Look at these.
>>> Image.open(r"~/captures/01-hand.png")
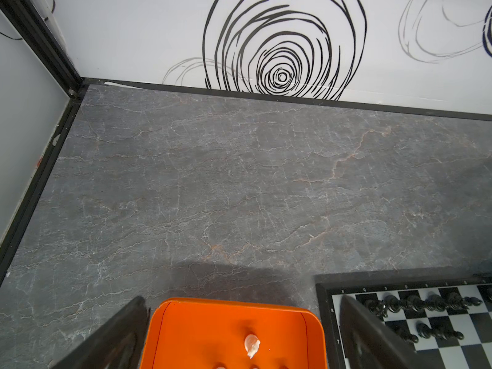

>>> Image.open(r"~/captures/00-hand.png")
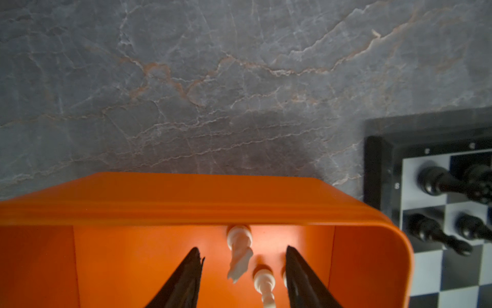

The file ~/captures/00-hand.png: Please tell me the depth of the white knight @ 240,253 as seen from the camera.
4.0in.
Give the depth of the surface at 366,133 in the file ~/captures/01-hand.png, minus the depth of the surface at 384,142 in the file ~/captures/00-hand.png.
12.3in.
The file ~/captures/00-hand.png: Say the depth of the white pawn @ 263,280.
4.8in.
